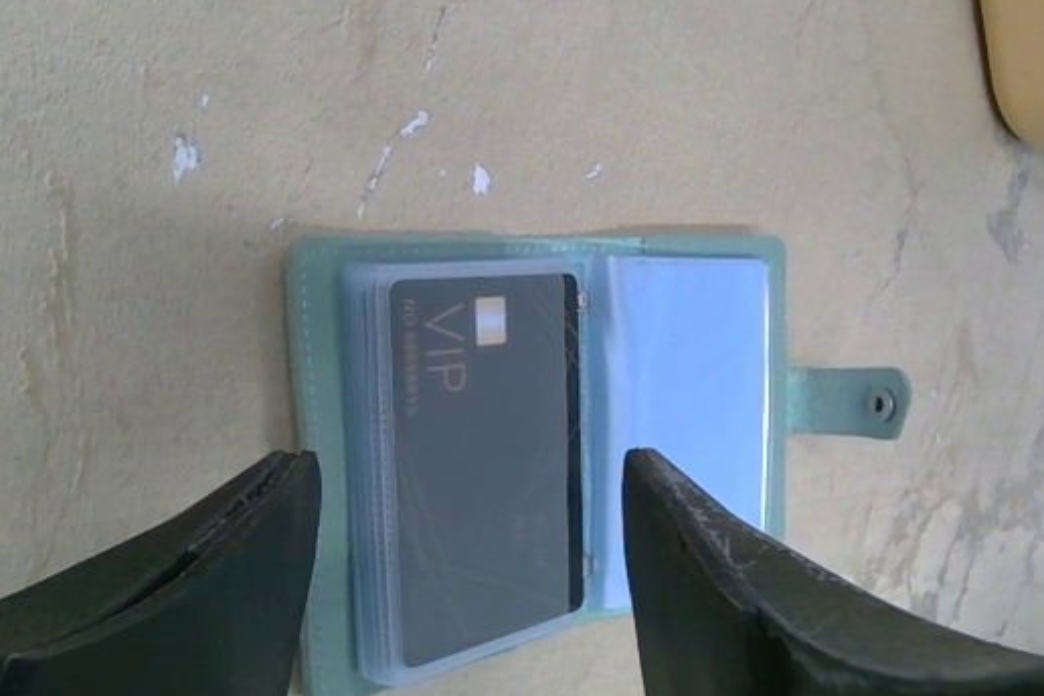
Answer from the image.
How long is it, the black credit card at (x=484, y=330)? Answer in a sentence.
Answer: I'd put the black credit card at (x=484, y=330) at 8.5cm.
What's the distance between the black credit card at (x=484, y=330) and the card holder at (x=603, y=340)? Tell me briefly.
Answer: About 3.9cm.
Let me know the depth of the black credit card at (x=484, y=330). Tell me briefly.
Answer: Maybe 20.0cm.
